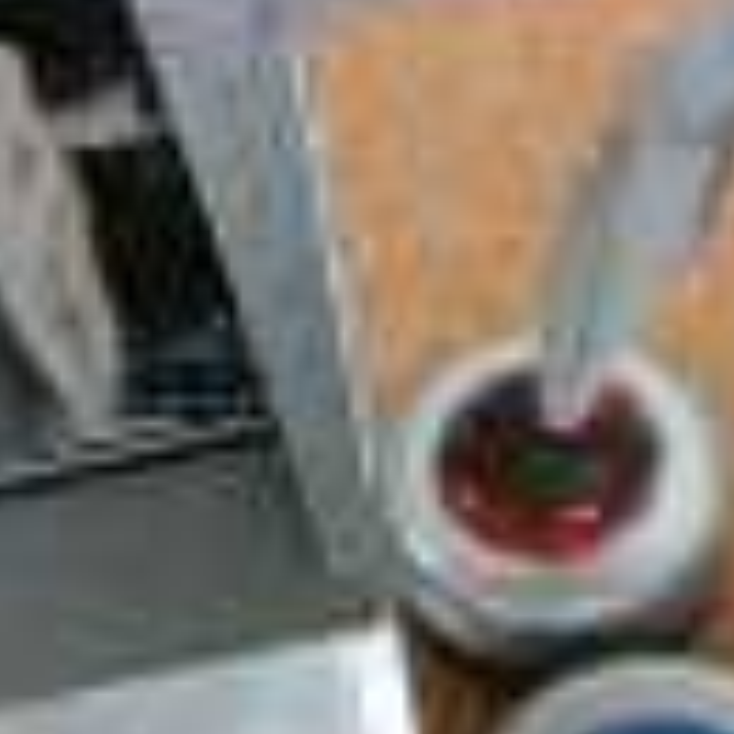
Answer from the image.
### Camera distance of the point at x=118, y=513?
approximately 180.6 centimeters

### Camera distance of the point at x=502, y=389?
approximately 23.2 centimeters

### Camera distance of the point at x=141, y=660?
approximately 165.2 centimeters

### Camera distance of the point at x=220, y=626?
approximately 166.4 centimeters

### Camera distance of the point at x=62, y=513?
approximately 182.2 centimeters

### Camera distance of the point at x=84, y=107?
approximately 151.1 centimeters

